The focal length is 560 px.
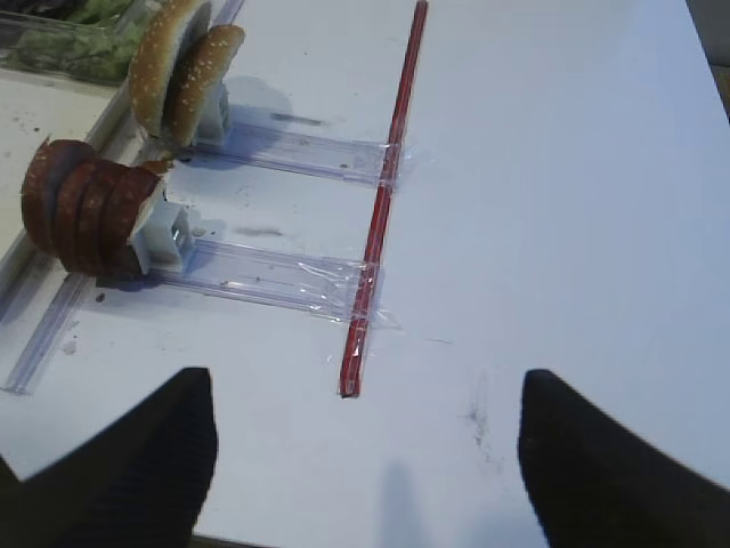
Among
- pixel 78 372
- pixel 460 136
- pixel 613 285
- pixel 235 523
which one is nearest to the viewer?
pixel 235 523

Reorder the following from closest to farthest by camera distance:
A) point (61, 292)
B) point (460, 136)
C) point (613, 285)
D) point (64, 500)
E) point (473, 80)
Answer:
1. point (64, 500)
2. point (61, 292)
3. point (613, 285)
4. point (460, 136)
5. point (473, 80)

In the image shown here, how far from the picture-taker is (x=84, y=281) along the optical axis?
1.065 feet

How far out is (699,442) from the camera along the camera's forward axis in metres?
0.294

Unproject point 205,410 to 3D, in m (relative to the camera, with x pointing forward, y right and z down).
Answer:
(0.112, -0.032, 0.031)

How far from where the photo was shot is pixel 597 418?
0.094 metres

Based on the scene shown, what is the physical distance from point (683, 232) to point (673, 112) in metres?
0.131

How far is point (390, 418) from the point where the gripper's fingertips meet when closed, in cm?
17.9

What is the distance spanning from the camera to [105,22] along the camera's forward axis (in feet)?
1.404

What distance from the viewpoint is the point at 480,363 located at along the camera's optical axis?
313mm

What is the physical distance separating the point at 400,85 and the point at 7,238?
0.298m

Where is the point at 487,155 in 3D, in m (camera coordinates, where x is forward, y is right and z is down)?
(0.412, 0.088, -0.075)

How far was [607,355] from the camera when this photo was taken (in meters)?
0.321

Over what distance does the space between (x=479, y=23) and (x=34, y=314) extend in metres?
0.428

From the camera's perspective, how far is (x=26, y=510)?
0.223 feet

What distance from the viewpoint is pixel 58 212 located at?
280 millimetres

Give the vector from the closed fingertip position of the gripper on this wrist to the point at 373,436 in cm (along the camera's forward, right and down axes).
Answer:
(16.5, 0.3, 5.9)

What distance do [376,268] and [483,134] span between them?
153 millimetres

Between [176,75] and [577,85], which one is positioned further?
[577,85]

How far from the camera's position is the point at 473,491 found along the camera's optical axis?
0.272 m

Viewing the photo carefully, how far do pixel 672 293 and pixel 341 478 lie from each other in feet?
0.762

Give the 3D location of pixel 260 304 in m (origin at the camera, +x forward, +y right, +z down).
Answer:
(0.325, -0.063, 0.028)

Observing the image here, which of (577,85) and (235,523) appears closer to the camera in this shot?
(235,523)

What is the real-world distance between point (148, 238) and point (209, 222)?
6.0 cm

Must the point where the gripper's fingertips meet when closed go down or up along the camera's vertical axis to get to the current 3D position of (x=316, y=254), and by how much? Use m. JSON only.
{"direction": "up", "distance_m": 0.035}

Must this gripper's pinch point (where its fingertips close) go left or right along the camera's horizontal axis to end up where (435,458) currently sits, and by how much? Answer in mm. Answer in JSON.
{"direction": "right", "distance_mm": 34}
